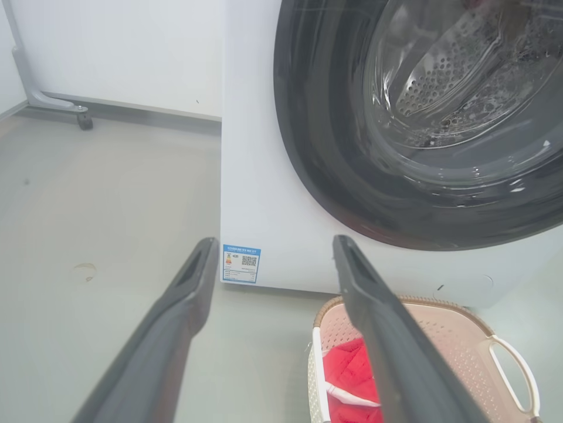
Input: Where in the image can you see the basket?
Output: (x=457, y=346)
